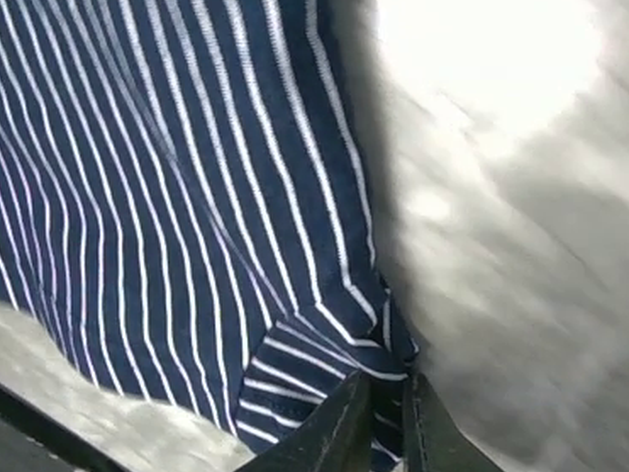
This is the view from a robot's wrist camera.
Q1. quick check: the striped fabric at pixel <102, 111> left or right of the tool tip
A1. To reach the striped fabric at pixel <102, 111>, the hand has to go left.

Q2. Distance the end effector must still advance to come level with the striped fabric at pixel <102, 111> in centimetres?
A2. Looking down the gripper's axis, the fingertips are behind the striped fabric at pixel <102, 111> by 4.3 cm.

